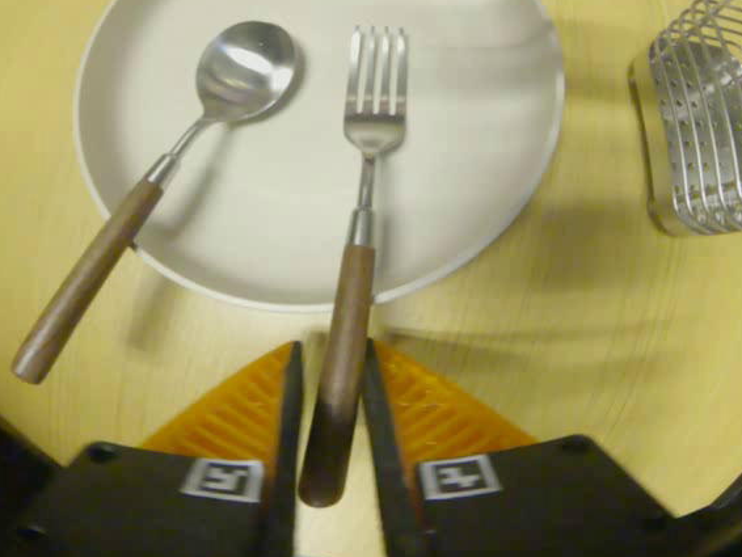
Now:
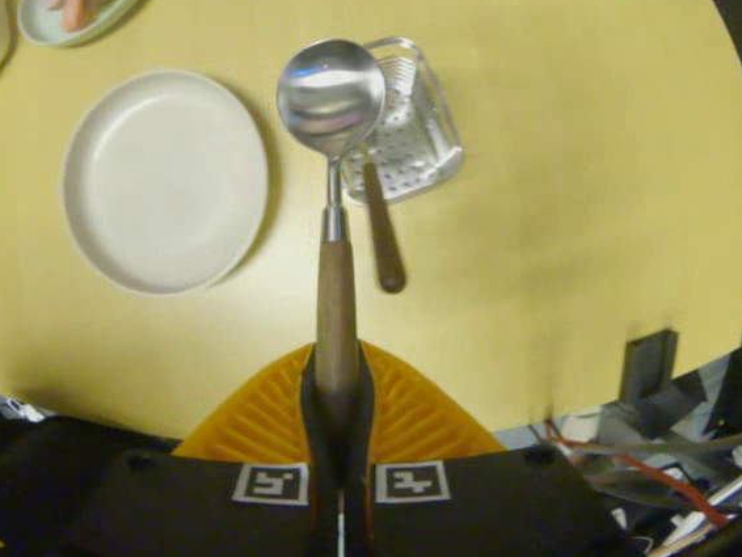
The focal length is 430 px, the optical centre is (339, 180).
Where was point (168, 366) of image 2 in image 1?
[154, 403]
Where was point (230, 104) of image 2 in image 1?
out of view
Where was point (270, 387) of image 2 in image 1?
on the gripper
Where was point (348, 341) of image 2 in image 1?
on the gripper
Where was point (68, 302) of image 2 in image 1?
[20, 228]
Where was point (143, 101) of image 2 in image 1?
out of view
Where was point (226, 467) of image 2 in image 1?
on the gripper
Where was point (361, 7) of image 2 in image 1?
out of view
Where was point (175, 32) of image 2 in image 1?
out of view
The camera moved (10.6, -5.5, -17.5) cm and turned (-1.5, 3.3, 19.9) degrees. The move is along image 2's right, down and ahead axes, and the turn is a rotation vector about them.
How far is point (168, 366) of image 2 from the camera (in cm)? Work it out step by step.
Match in image 1: (154, 403)
Lens distortion: too large to triangulate
Estimated depth ≈ 33.7 cm
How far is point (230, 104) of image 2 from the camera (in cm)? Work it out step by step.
Match in image 1: out of view, so can't triangulate
Estimated depth ≈ 35.2 cm
